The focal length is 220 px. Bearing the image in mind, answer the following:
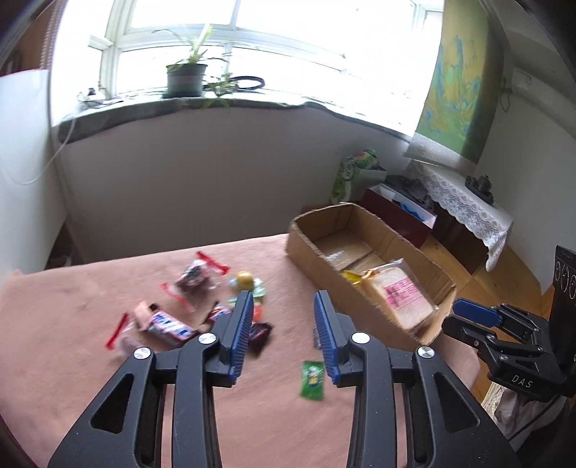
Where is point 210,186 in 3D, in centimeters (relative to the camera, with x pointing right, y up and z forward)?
(-25.4, 18.5, 72.6)

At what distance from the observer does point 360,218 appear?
41.2cm

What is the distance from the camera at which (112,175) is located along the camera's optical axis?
524 millimetres

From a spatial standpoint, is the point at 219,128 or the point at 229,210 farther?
the point at 229,210

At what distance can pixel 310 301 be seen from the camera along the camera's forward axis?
0.301m

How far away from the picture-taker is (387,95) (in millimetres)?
1599

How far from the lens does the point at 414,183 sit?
39.84 inches

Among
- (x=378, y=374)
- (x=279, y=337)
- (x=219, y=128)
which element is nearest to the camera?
(x=378, y=374)

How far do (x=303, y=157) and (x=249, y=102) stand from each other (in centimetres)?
30.8

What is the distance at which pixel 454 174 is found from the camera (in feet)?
3.941

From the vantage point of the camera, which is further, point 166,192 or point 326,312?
point 166,192

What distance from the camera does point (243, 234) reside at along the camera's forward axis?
3.072ft

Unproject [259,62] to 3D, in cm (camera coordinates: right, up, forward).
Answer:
(-16.1, 115.1, 109.7)

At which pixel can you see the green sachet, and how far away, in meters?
[312,379], 0.208 meters

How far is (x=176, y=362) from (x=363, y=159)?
945 mm

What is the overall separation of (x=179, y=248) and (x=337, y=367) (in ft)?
2.873

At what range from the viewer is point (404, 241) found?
35.1 centimetres

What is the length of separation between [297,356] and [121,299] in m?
0.243
